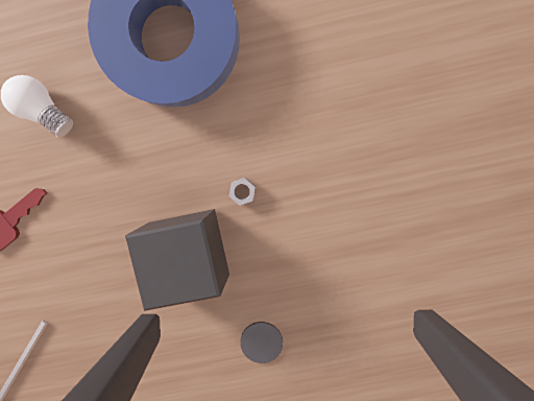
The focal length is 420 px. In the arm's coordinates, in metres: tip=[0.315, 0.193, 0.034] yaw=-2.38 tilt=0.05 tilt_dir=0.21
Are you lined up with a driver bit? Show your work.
Driver bit: pixel (23, 358)
Spot straight below the gripper: (285, 268)
Error right in the picture ≈ -0.151 m
Error up in the picture ≈ -0.052 m
Picture right, in the arm's axes = (cos(yaw), sin(yaw)) = (cos(-2.38), sin(-2.38)) = (-0.724, -0.690)
Picture up, in the arm's axes = (-sin(yaw), cos(yaw)) = (0.690, -0.724)
Move = error right × picture right + error up × picture up = -0.151 × (-0.724, -0.690) + (-0.052) × (0.690, -0.724) = (0.073, 0.142) m
New position = tip + move = (0.315, 0.193) + (0.073, 0.142) = (0.388, 0.335) m
Distance to move = √(0.073² + 0.142²) = 0.160 m
Lined up (within 0.02 m)? 0.160 ≥ 0.02, so no
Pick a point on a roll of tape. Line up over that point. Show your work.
Roll of tape: pixel (173, 76)
Spot straight below the gripper: (285, 268)
Error right in the picture ≈ -0.053 m
Error up in the picture ≈ 0.101 m
Picture right, in the arm's axes = (cos(yaw), sin(yaw)) = (cos(-2.38), sin(-2.38)) = (-0.724, -0.690)
Picture up, in the arm's axes = (-sin(yaw), cos(yaw)) = (0.690, -0.724)
Move = error right × picture right + error up × picture up = -0.053 × (-0.724, -0.690) + 0.101 × (0.690, -0.724) = (0.108, -0.037) m
New position = tip + move = (0.315, 0.193) + (0.108, -0.037) = (0.423, 0.156) m
Distance to move = √(0.108² + (-0.037)²) = 0.114 m
Lined up already (within 0.02 m)? 0.114 ≥ 0.02, so no
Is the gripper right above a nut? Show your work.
Nut: pixel (236, 196)
Spot straight below the gripper: (285, 268)
Error right in the picture ≈ -0.026 m
Error up in the picture ≈ 0.041 m
Picture right, in the arm's axes = (cos(yaw), sin(yaw)) = (cos(-2.38), sin(-2.38)) = (-0.724, -0.690)
Picture up, in the arm's axes = (-sin(yaw), cos(yaw)) = (0.690, -0.724)
Move = error right × picture right + error up × picture up = -0.026 × (-0.724, -0.690) + 0.041 × (0.690, -0.724) = (0.047, -0.012) m
New position = tip + move = (0.315, 0.193) + (0.047, -0.012) = (0.362, 0.181) m
Distance to move = √(0.047² + (-0.012)²) = 0.049 m
Lined up (within 0.02 m)? 0.049 ≥ 0.02, so no
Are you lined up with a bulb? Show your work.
Bulb: pixel (34, 104)
Spot straight below the gripper: (285, 268)
Error right in the picture ≈ -0.124 m
Error up in the picture ≈ 0.089 m
Picture right, in the arm's axes = (cos(yaw), sin(yaw)) = (cos(-2.38), sin(-2.38)) = (-0.724, -0.690)
Picture up, in the arm's axes = (-sin(yaw), cos(yaw)) = (0.690, -0.724)
Move = error right × picture right + error up × picture up = -0.124 × (-0.724, -0.690) + 0.089 × (0.690, -0.724) = (0.151, 0.021) m
New position = tip + move = (0.315, 0.193) + (0.151, 0.021) = (0.466, 0.214) m
Distance to move = √(0.151² + 0.021²) = 0.152 m
Lined up (within 0.02 m)? 0.152 ≥ 0.02, so no
